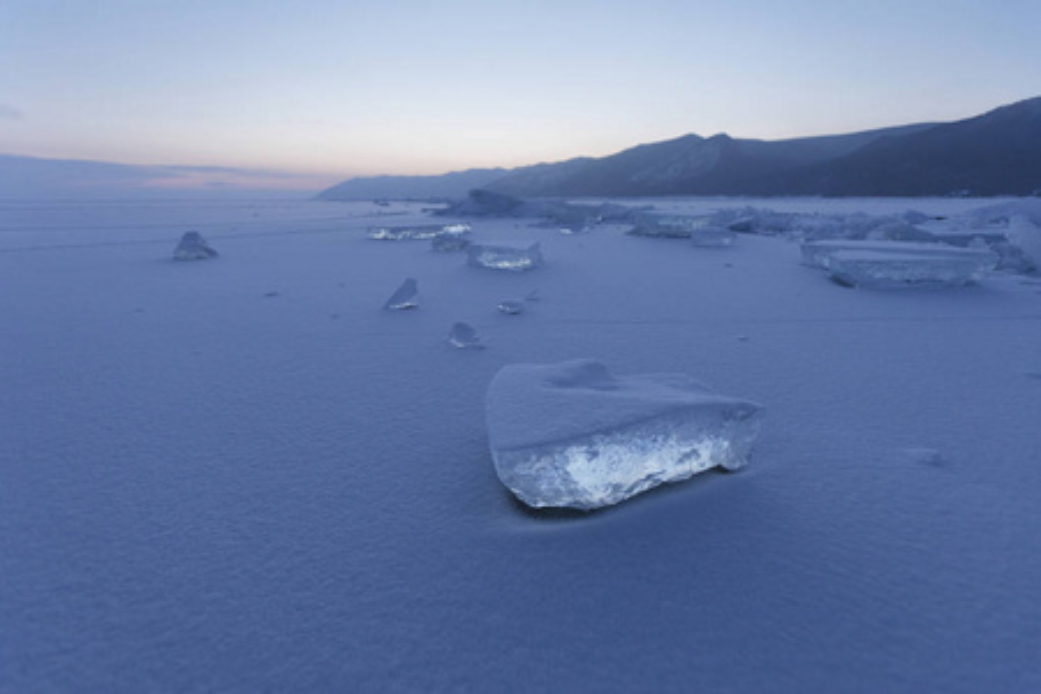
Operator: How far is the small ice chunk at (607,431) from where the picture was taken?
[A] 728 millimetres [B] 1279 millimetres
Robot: [B]
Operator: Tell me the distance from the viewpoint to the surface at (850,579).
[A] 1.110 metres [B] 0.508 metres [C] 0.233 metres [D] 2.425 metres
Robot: [A]
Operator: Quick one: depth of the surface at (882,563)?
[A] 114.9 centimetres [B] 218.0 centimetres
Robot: [A]
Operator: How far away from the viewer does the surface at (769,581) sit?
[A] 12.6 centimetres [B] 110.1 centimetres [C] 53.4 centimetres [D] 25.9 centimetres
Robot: [B]
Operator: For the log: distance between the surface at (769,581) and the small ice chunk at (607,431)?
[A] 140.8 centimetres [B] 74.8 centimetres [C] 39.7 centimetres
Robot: [C]
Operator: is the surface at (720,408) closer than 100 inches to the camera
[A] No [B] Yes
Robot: [B]
